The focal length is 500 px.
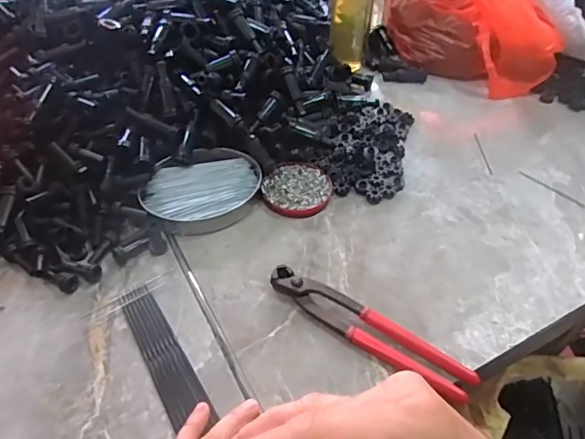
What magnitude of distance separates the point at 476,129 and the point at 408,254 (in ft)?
0.855

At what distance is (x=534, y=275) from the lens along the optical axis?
1.688ft

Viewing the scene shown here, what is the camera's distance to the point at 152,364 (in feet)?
1.416

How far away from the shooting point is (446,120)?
0.700m

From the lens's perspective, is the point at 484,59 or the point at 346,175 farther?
the point at 484,59

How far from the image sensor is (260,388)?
0.421m

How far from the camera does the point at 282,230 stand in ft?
1.773

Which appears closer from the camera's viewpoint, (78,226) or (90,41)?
(78,226)

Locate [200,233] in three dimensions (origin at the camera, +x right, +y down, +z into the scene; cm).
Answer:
(-9.9, 1.5, 53.7)

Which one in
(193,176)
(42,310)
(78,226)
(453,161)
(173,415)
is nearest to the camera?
(173,415)

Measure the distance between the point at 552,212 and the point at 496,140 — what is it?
0.450ft

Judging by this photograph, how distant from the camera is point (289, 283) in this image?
18.79 inches

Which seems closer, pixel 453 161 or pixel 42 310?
pixel 42 310

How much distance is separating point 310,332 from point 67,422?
0.211 meters

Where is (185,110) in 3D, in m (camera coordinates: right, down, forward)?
(-0.125, -0.128, 0.579)

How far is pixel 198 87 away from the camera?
0.583 meters

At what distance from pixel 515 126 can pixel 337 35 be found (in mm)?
285

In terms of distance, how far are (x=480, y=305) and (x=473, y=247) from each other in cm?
7.4

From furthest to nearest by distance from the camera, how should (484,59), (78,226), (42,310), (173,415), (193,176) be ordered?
(484,59)
(193,176)
(78,226)
(42,310)
(173,415)

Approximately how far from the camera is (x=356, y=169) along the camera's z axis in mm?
594

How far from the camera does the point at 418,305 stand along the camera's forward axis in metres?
0.487

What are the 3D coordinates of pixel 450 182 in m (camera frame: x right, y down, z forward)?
(0.194, -0.046, 0.612)

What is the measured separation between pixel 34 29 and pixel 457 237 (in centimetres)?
57.2
